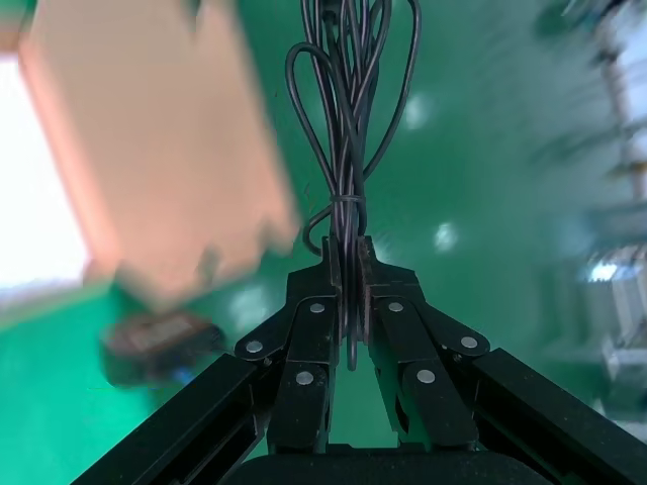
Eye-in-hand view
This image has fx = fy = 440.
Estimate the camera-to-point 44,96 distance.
41.4 cm
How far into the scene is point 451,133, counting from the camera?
122.9 cm
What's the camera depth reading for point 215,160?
52.6 cm
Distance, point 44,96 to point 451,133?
103.6 cm
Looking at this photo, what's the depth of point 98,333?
43.8 cm
